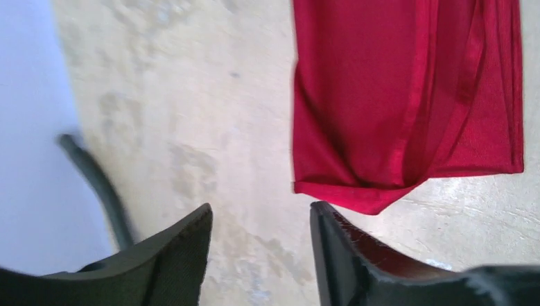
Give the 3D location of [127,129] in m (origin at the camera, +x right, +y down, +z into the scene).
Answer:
(-0.191, -0.031, 0.407)

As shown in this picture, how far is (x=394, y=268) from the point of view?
0.239ft

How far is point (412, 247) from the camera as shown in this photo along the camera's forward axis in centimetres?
22.7

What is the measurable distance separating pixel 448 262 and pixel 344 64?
166mm

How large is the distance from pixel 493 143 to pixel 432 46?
0.07 metres

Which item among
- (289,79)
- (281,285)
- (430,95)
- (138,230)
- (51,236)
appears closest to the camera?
(430,95)

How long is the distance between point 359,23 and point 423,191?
0.13 meters

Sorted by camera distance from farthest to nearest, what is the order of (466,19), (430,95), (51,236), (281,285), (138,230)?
1. (51,236)
2. (138,230)
3. (281,285)
4. (430,95)
5. (466,19)

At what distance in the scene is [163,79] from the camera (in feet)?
1.10

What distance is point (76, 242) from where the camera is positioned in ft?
1.77

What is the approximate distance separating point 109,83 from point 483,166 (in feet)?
1.39

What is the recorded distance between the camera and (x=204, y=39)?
287mm

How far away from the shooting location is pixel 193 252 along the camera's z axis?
0.11 metres

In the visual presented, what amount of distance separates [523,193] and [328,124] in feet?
0.43

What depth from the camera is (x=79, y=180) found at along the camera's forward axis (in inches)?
20.65

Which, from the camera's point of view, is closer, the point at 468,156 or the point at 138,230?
the point at 468,156

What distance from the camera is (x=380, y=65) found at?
0.20 metres

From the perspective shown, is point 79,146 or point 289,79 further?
point 79,146

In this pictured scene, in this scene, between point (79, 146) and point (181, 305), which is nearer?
point (181, 305)

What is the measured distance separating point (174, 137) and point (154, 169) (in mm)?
71

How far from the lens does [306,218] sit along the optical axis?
27.9 cm

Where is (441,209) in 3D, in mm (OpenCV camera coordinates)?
(123, 41, 207)

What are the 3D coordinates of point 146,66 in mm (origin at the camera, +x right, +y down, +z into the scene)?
(-141, -98, 347)
